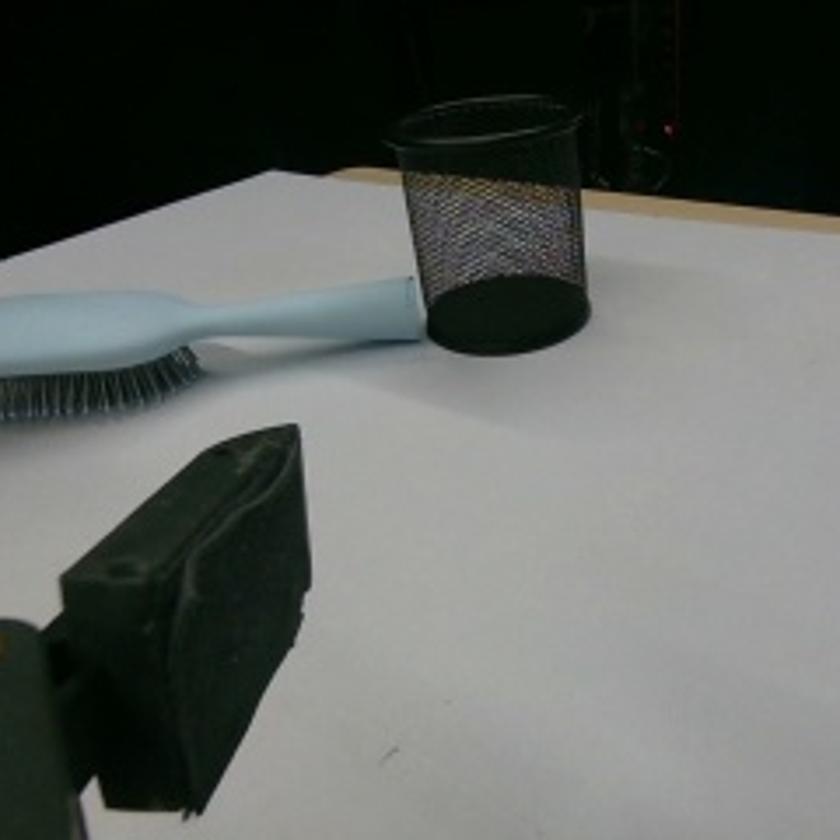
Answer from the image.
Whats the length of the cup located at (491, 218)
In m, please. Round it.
~0.12 m
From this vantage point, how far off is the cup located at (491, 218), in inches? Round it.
~13 in
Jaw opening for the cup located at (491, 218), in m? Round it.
~0.08 m
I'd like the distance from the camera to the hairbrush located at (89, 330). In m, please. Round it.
~0.32 m
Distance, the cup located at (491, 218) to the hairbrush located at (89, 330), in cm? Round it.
~18 cm
